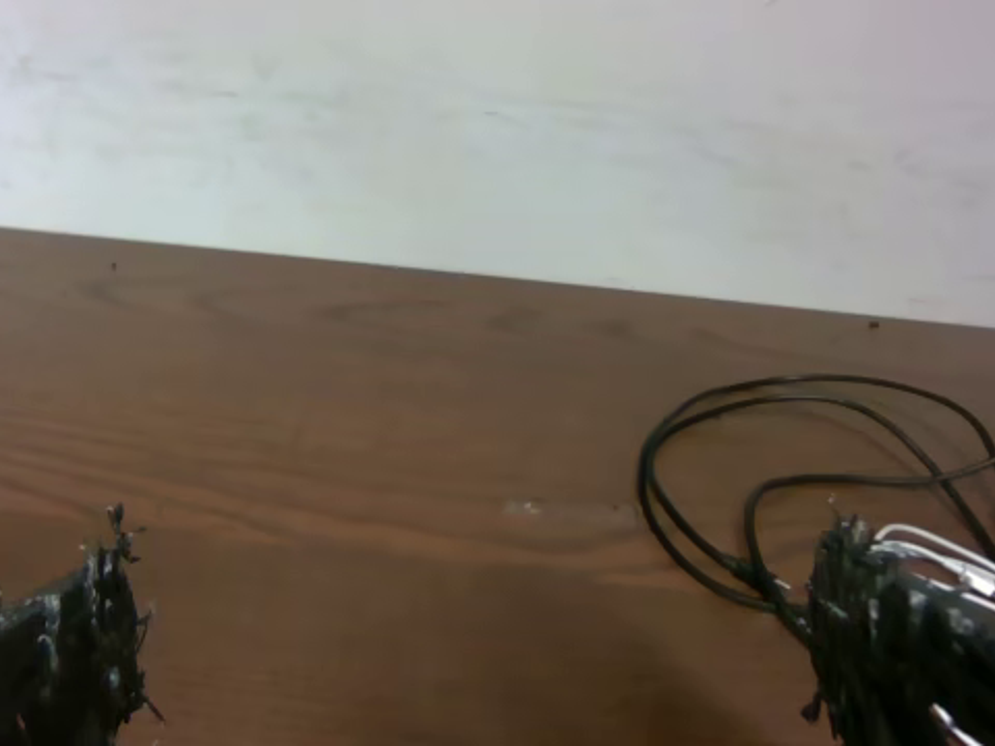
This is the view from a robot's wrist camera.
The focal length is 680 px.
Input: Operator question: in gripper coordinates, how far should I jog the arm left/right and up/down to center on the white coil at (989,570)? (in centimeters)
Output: Move the gripper 26.5 centimeters to the right and 15.9 centimeters down.
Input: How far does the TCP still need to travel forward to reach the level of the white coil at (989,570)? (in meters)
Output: Still 0.192 meters.
